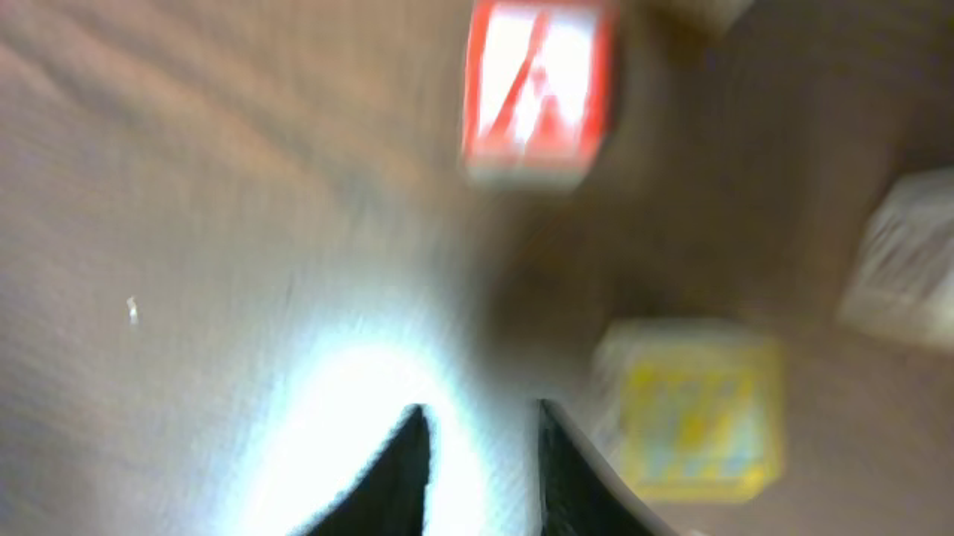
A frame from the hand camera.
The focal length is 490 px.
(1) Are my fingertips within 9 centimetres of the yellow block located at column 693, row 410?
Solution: Yes
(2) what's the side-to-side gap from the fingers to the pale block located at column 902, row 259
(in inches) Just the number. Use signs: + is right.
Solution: +4.2
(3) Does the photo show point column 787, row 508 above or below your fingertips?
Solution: Below
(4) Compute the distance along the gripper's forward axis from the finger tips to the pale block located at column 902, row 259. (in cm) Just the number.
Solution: 3.7
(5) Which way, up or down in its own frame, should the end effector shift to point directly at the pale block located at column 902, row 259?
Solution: up
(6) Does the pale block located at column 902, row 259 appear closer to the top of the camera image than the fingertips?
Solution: Yes
